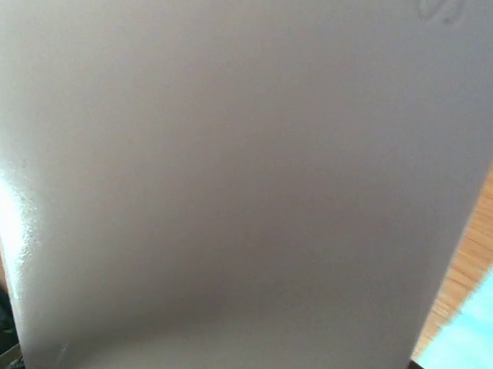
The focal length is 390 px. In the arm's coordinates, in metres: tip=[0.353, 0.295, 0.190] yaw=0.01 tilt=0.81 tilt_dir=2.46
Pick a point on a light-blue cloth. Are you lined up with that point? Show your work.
Light-blue cloth: at (469, 354)
Where the gripper would land if lowered straight down: (201, 345)
Offset right in the picture ≈ 0.041 m
Offset up in the picture ≈ -0.047 m
Picture right, in the arm's axes = (cos(yaw), sin(yaw)) = (cos(0.01), sin(0.01)) = (1.000, 0.010)
Picture up, in the arm's axes = (-sin(yaw), cos(yaw)) = (-0.010, 1.000)
Move = offset right × picture right + offset up × picture up = 0.041 × (1.000, 0.010) + (-0.047) × (-0.010, 1.000) = (0.041, -0.047) m
Target = tip + move = (0.353, 0.295) + (0.041, -0.047) = (0.394, 0.248) m
Length of the move = √(0.041² + (-0.047)²) = 0.062 m
Lined up (within 0.02 m)? 0.062 ≥ 0.02, so no
